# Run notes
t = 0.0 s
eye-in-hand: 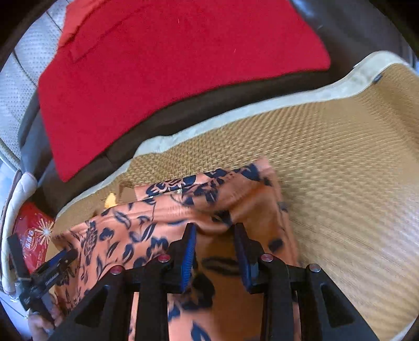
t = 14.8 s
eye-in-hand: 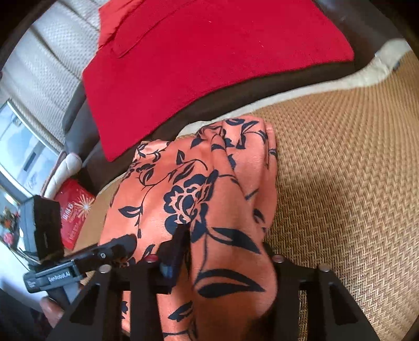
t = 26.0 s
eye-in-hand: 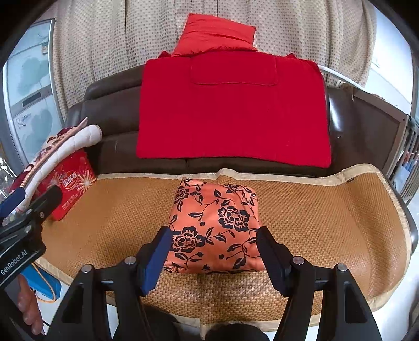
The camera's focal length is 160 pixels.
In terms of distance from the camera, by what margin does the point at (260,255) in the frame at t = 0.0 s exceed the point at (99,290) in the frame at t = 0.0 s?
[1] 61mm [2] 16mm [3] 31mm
3

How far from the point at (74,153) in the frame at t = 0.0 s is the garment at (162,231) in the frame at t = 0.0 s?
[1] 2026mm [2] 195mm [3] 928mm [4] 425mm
4

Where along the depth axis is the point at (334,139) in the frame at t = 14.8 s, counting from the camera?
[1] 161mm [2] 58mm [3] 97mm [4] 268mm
1

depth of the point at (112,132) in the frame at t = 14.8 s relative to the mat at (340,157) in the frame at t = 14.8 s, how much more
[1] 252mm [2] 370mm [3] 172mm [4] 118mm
2

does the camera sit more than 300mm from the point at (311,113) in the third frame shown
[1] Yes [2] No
1

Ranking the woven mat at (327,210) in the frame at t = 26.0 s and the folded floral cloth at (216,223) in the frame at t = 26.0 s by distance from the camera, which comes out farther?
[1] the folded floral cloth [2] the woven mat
2

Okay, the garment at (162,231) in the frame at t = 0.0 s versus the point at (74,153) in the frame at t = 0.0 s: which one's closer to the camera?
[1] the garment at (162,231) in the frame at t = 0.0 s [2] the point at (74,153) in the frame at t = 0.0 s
1

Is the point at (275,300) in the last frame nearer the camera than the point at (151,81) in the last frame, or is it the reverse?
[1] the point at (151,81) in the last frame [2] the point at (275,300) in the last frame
2

